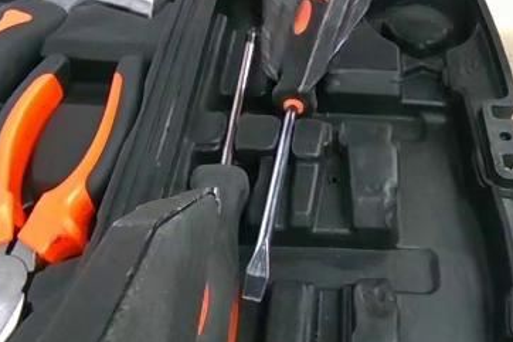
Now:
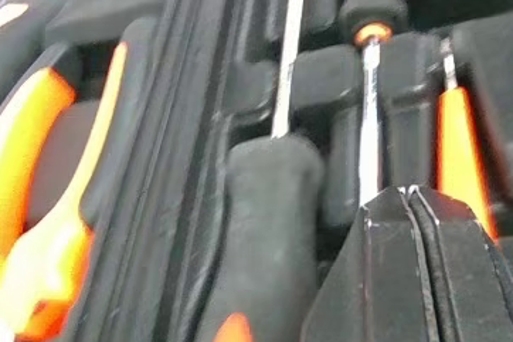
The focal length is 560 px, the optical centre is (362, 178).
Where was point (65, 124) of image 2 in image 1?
[59, 116]
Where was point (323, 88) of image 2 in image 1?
[258, 140]
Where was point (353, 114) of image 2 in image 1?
[273, 160]
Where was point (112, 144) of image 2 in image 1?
[112, 144]
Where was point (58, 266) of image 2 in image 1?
[73, 216]
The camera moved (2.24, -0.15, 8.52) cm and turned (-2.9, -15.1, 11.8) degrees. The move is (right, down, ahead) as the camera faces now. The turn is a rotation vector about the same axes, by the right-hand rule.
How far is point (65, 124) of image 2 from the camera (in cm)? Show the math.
In image 1: (59, 116)
Lens distortion: small
Corrected for the turn = (59, 116) rotated by (2.9, 15.1, -11.8) degrees = (220, 138)
Parallax in x = 220 - 65 = 155 px
Pixels from centre = 220 - 362 = -142 px
Depth = (focal length * move right - pixels from centre * move ahead) / parallax = (560 * 2.24 - (-142) * 8.52) / 155 = (1254.4 - (-1209.84)) / 155 = 2464.24 / 155 = 15.9 cm
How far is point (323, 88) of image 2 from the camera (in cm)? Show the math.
In image 1: (258, 140)
Lens distortion: small
Corrected for the turn = (258, 140) rotated by (2.9, 15.1, -11.8) degrees = (397, 119)
Parallax in x = 397 - 323 = 74 px
Pixels from centre = 397 - 362 = 35 px
Depth = (focal length * move right - pixels from centre * move ahead) / parallax = (560 * 2.24 - 35 * 8.52) / 74 = (1254.4 - 298.2) / 74 = 956.2 / 74 = 12.9 cm
